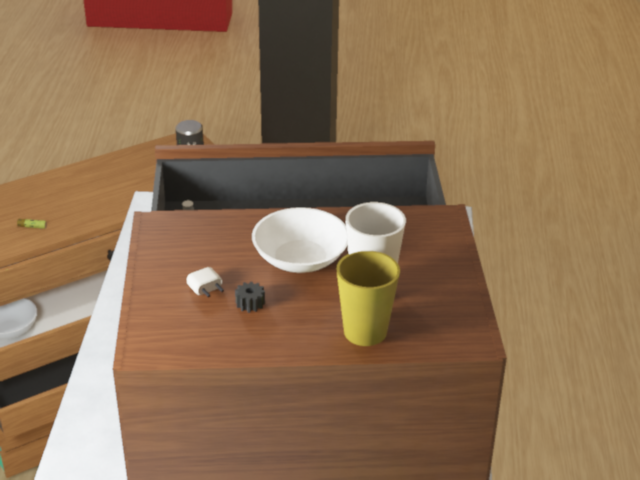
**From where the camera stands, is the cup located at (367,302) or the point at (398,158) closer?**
From the camera's viewpoint, the closer of the cup located at (367,302) and the point at (398,158) is the cup located at (367,302).

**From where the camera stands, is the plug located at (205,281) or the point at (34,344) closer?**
From the camera's viewpoint, the closer of the plug located at (205,281) and the point at (34,344) is the plug located at (205,281).

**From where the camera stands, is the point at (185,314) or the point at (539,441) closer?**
From the camera's viewpoint, the closer of the point at (185,314) and the point at (539,441) is the point at (185,314).

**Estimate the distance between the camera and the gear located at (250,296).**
The estimated depth of the gear located at (250,296) from the camera is 138 cm.

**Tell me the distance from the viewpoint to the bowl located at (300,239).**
The estimated depth of the bowl located at (300,239) from the camera is 150 cm.

